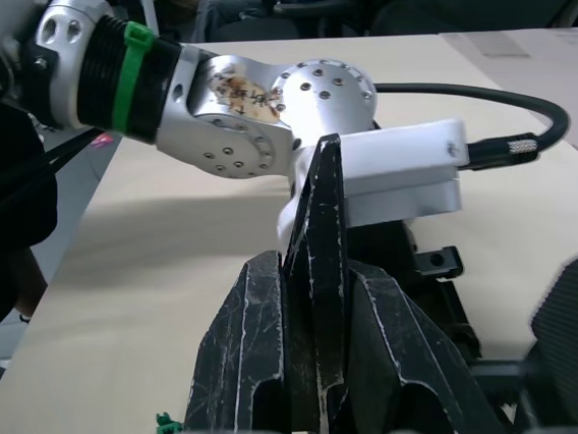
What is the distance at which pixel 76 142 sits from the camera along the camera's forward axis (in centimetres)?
23.3

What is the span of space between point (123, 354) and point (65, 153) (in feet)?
0.425

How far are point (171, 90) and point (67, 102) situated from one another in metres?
0.050

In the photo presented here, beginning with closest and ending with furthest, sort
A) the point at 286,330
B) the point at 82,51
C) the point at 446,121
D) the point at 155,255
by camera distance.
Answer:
the point at 286,330, the point at 446,121, the point at 82,51, the point at 155,255

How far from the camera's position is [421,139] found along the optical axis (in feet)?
0.358

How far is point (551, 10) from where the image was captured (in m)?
0.931

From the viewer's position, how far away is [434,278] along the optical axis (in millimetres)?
159

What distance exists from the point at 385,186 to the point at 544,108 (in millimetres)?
92

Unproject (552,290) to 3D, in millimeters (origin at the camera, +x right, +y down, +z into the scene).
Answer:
(72, 20, 107)

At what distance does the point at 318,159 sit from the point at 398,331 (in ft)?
0.123

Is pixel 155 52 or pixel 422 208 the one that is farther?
pixel 155 52

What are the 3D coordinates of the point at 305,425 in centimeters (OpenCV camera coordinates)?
(0.3, 4.3, 8.0)

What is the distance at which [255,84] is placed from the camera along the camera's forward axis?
0.681 feet

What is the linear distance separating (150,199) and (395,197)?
0.713 feet

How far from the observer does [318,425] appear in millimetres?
81

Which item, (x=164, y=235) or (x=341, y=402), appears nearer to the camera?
(x=341, y=402)

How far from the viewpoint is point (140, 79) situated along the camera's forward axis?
0.192 meters

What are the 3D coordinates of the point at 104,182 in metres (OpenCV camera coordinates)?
(-0.143, -0.026, 0.302)

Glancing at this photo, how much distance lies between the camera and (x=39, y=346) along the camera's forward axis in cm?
19.5

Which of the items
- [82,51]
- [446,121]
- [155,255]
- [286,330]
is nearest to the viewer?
[286,330]

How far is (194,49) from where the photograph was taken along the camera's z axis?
202mm

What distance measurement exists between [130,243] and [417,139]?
0.661ft

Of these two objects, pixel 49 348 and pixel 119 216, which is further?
pixel 119 216
